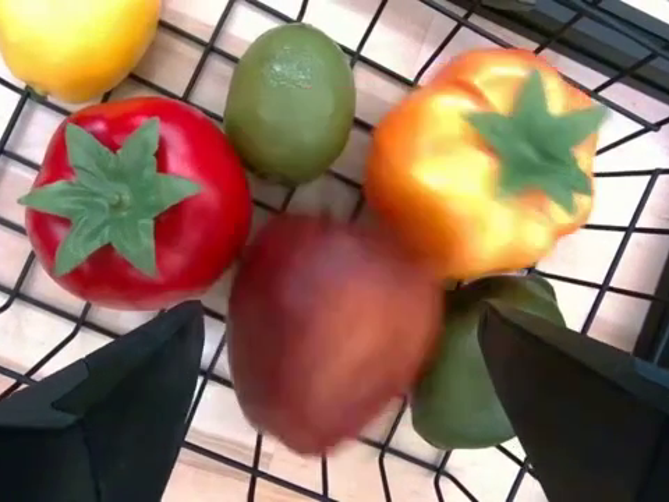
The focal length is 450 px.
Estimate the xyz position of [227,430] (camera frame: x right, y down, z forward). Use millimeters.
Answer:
(-46, 78, 194)

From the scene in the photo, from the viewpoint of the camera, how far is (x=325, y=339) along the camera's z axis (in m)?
0.131

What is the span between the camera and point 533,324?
0.092 m

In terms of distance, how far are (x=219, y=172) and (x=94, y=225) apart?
3.9 cm

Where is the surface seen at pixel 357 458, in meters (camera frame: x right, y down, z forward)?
(0.010, 0.093, 0.204)

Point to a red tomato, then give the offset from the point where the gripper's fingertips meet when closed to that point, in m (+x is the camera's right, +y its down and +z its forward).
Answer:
[131,195], offset (-0.060, -0.033, 0.012)

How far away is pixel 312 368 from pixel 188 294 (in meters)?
0.046

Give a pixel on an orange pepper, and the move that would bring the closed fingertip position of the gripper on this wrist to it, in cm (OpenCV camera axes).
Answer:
(488, 159), offset (4.4, -4.7, 3.6)

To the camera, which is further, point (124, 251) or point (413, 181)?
point (413, 181)

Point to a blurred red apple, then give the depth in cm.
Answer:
(333, 328), 13.1 cm

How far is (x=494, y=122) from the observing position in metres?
0.145

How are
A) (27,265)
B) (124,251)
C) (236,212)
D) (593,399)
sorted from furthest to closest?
(27,265), (236,212), (124,251), (593,399)

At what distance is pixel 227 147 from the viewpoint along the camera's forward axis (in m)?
0.146

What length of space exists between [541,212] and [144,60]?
0.165 m

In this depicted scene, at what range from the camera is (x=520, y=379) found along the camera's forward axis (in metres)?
0.092

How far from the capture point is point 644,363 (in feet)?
0.248

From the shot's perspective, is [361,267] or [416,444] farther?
[416,444]

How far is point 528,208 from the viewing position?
0.150m

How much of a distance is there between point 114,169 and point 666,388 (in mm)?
129

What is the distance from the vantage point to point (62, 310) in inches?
7.14
